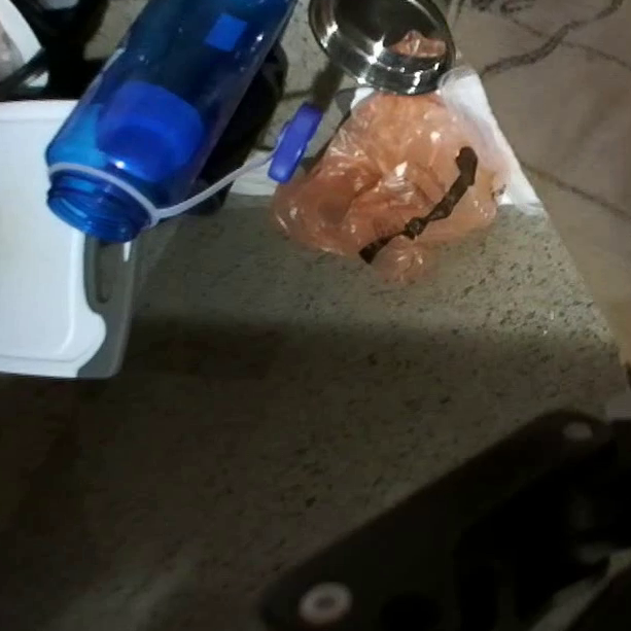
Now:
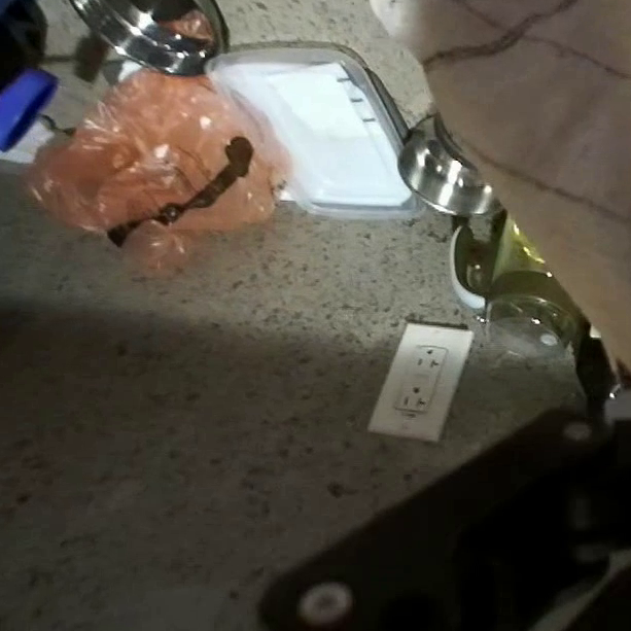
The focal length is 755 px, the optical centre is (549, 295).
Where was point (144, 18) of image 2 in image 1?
[376, 45]
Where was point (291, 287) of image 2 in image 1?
[520, 288]
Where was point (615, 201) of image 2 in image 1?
moved
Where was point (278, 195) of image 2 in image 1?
[498, 199]
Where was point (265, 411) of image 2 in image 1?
[516, 409]
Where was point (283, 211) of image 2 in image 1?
[501, 215]
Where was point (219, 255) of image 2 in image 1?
[447, 264]
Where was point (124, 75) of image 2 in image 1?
[356, 102]
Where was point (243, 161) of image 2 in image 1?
[470, 170]
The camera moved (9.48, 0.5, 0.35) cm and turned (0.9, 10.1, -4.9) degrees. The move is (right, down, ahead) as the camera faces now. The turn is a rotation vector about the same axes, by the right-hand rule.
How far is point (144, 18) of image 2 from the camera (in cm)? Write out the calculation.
Match in image 1: (376, 45)
Lens distortion: small
With the camera's turn undone = (376, 45) rotated by (-0.9, -10.1, 4.9) degrees = (253, 24)
Shift in x = 253 - 144 = 109 px
Pixels from centre = 253 - 549 = -296 px
Depth = (focal length · move right - pixels from centre · move ahead) / shift = (755 · 9.48 - (-296) · 0.35) / 109 = (7157.4 - (-103.6)) / 109 = 7261 / 109 = 66.6 cm
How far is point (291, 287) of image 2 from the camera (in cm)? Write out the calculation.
Match in image 1: (520, 288)
Lens distortion: small
With the camera's turn undone = (520, 288) rotated by (-0.9, -10.1, 4.9) degrees = (385, 292)
Shift in x = 385 - 291 = 94 px
Pixels from centre = 385 - 549 = -164 px
Depth = (focal length · move right - pixels from centre · move ahead) / shift = (755 · 9.48 - (-164) · 0.35) / 94 = (7157.4 - (-57.4)) / 94 = 7214.8 / 94 = 76.8 cm
